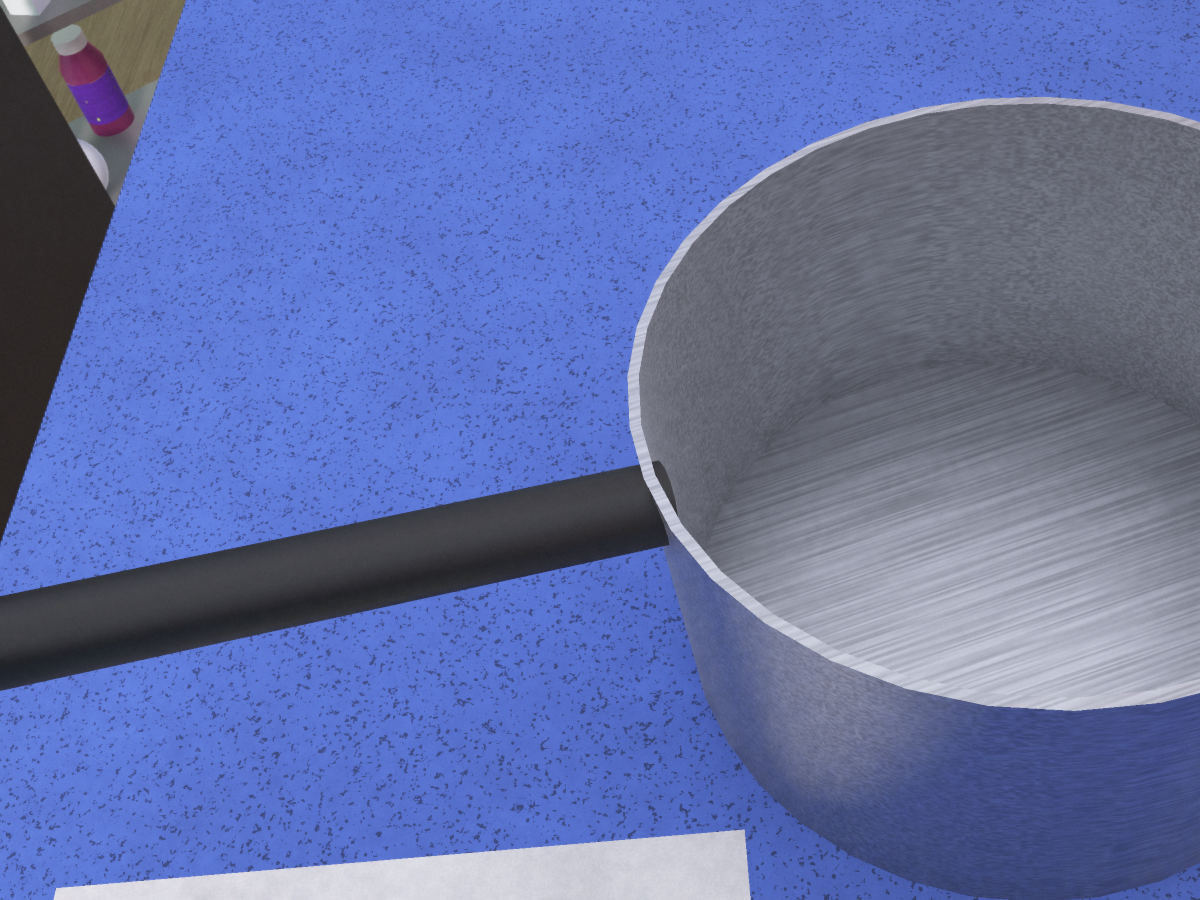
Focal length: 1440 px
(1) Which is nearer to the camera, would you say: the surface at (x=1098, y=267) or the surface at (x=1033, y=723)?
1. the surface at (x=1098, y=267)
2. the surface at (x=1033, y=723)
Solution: 2
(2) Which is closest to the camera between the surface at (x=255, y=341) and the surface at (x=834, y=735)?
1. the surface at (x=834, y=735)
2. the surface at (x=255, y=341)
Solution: 1
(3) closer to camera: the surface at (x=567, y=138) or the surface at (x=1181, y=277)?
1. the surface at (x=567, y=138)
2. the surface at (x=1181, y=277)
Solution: 2
